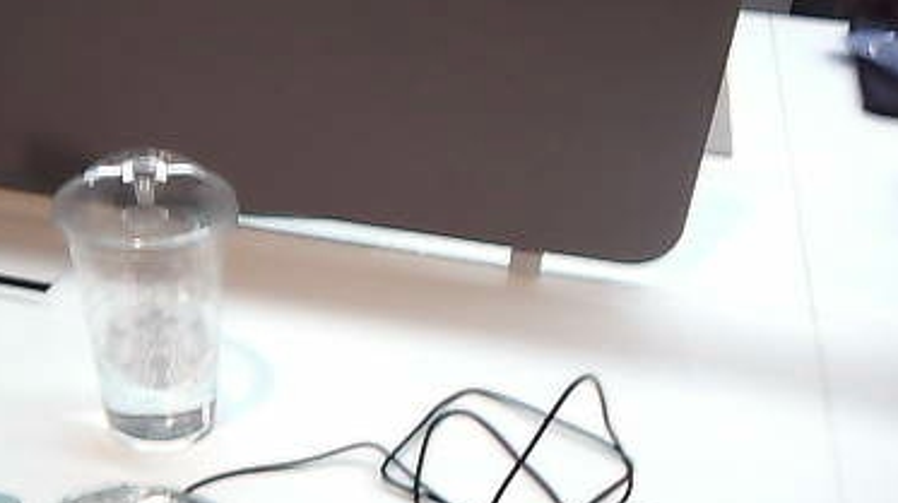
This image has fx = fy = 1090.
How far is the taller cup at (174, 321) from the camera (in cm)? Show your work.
Real size ≈ 16.3 cm
Endpoints: (131, 152), (203, 435)
Apparent size = √((203 − 131)² + (435 − 152)²) = 292 px
Distance = focal length × real size / apparent size = 1090 × 16.3 / 292 = 60.8 cm
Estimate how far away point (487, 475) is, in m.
0.617
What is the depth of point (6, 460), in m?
0.619
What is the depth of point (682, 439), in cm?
64.8
